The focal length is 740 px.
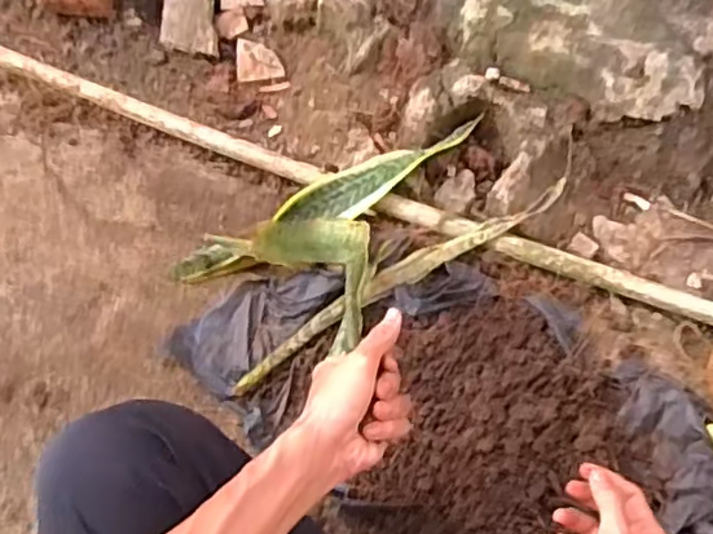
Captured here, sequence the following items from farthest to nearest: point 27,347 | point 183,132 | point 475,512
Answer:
point 183,132
point 27,347
point 475,512

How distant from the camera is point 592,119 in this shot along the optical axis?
776mm

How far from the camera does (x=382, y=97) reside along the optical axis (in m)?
0.80

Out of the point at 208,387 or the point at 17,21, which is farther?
the point at 17,21

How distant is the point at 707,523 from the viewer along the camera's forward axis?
64.5cm

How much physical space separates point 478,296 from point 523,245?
70 mm

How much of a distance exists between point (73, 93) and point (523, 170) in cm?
49.6

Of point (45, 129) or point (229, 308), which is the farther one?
point (45, 129)

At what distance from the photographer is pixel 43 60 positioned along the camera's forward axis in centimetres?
85.9

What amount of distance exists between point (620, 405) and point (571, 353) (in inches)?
2.60

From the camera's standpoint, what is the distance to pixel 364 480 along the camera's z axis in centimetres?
65.3

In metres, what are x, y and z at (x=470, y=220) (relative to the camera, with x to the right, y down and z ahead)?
(0.115, -0.043, 0.770)

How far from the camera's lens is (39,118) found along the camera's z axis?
834 millimetres

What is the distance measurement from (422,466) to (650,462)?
0.21 metres

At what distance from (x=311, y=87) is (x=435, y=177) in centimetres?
17.2

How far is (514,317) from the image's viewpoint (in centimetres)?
73.2

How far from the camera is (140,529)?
1.408 ft

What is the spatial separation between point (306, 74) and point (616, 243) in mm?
376

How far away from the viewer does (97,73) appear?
850 mm

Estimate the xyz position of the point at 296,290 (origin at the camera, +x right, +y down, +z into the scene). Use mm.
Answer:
(-60, 27, 734)

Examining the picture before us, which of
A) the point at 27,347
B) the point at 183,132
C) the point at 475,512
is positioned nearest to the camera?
the point at 475,512

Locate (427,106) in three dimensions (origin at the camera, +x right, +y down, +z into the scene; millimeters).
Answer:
(71, -159, 785)

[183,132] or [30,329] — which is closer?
[30,329]
